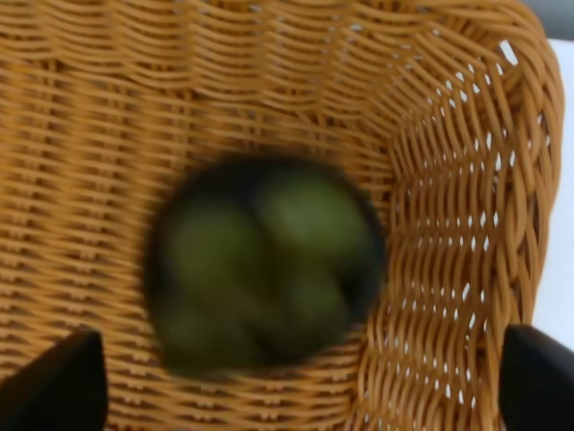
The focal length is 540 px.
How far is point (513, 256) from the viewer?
0.564ft

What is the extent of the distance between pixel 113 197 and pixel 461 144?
0.462 feet

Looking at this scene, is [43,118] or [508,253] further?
[43,118]

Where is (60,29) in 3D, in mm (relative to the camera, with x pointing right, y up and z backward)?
(-89, 75, -217)

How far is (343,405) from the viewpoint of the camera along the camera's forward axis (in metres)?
0.227

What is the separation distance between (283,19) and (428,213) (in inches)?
3.57

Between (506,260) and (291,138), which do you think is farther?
(291,138)

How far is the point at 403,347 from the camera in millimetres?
211

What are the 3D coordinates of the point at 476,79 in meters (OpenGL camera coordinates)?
(0.067, 0.049, -0.191)

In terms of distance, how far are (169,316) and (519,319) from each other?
4.98 inches

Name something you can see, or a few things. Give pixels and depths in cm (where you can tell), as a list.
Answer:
- mangosteen (265,264)
- basket floor (107,134): 22.8 cm

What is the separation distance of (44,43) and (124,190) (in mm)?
67

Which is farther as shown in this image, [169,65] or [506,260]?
[169,65]

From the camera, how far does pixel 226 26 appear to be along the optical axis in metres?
0.201

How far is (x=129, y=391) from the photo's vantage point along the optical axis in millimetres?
224

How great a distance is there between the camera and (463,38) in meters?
0.182

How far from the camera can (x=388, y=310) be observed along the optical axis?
8.73 inches

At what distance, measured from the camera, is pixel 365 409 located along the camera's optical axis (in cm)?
22.1
